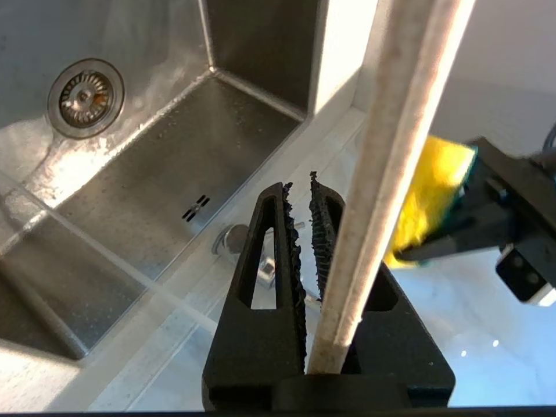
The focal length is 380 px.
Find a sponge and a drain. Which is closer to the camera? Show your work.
Sponge: at (446, 159), depth: about 21.2 cm
Drain: at (87, 90), depth: about 50.3 cm
Depths: 21.2 < 50.3
Closer: sponge
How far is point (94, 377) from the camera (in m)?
0.483
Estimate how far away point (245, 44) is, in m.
0.604
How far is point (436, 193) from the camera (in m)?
0.220
